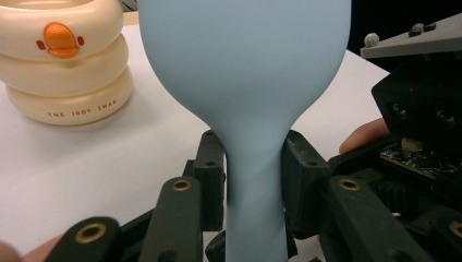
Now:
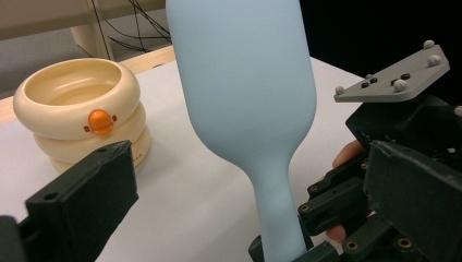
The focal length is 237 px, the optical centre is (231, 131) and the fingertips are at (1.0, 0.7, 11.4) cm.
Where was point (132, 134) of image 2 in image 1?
[107, 73]
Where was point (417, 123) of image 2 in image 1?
out of view
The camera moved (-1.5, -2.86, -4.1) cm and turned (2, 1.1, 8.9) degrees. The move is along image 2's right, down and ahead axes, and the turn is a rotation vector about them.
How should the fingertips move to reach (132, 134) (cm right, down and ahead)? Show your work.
Same point in image 1: (107, 73)
Lens distortion: small
Without the rotation = (107, 73) rotated by (-2, -1.1, -8.9) degrees = (95, 101)
Shift in x = 95 - 132 = -37 px
Pixels from centre = 95 - 231 = -136 px
Depth = (focal length * move right - pixels from centre * move ahead) / shift = (237 * (-1.5) - (-136) * (-4.1)) / (-37) = (-355.5 - 557.6) / (-37) = -913.1 / (-37) = 24.7 cm
Right of the camera = (x - centre x) * depth / focal length = (132 - 231) * 24.7 / 237 = -10.3 cm
Down from the camera = (y - centre y) * depth / focal length = (134 - 131) * 24.7 / 237 = 0.3 cm
Offset = (right, down, depth) - fingertips = (-10.3, 0.3, 24.7) - (1.0, 0.7, 11.4) = (-11.3, -0.4, 13.3) cm
Between the fingers? no
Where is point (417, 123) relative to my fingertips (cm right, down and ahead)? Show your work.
Same point in image 1: out of view, so can't triangulate
Estimated depth: about 12.6 cm
Right of the camera = (x - centre x) * depth / focal length = (417 - 231) * 12.6 / 237 = 9.9 cm
Down from the camera = (y - centre y) * depth / focal length = (123 - 131) * 12.6 / 237 = -0.4 cm
Offset = (right, down, depth) - fingertips = (9.9, -0.4, 12.6) - (1.0, 0.7, 11.4) = (8.9, -1.1, 1.2) cm
Between the fingers? no
